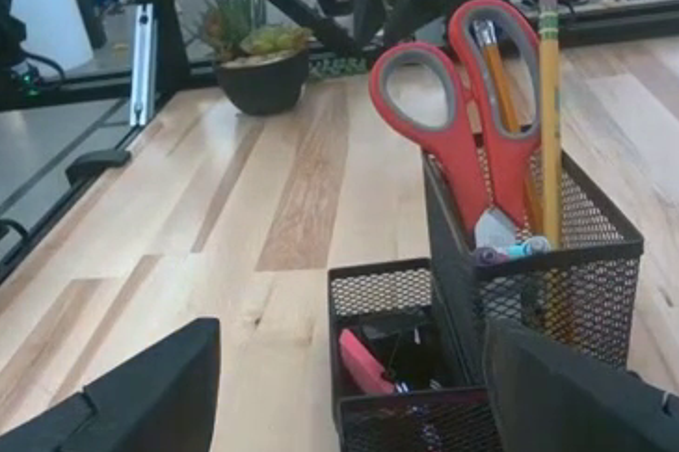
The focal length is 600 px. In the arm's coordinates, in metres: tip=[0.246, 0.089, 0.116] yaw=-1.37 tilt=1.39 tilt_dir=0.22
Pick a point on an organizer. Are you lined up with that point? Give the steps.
Organizer: pixel (564, 291)
Where the gripper would land if lowered straight down: below the picture
Offset right in the picture ≈ 0.070 m
Offset up in the picture ≈ 0.072 m
Picture right, in the arm's axes = (cos(yaw), sin(yaw)) = (cos(-1.37), sin(-1.37)) = (0.199, -0.980)
Picture up, in the arm's axes = (-sin(yaw), cos(yaw)) = (0.980, 0.199)
Move = offset right · picture right + offset up · picture up = 0.070 · (0.199, -0.980) + 0.072 · (0.980, 0.199) = (0.084, -0.054) m
Target = tip + move = (0.246, 0.089) + (0.084, -0.054) = (0.330, 0.035) m
Distance to move = √(0.084² + (-0.054)²) = 0.100 m
Lined up (within 0.02 m)? 0.100 ≥ 0.02, so no
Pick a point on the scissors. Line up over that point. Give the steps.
Scissors: pixel (449, 142)
Where the gripper would land if lowered straight down: below the picture
Offset right in the picture ≈ 0.052 m
Offset up in the picture ≈ 0.158 m
Picture right, in the arm's axes = (cos(yaw), sin(yaw)) = (cos(-1.37), sin(-1.37)) = (0.199, -0.980)
Picture up, in the arm's axes = (-sin(yaw), cos(yaw)) = (0.980, 0.199)
Move = offset right · picture right + offset up · picture up = 0.052 · (0.199, -0.980) + 0.158 · (0.980, 0.199) = (0.165, -0.020) m
Target = tip + move = (0.246, 0.089) + (0.165, -0.020) = (0.411, 0.069) m
Distance to move = √(0.165² + (-0.020)²) = 0.166 m
Lined up before moving (within 0.02 m)? 0.166 ≥ 0.02, so no
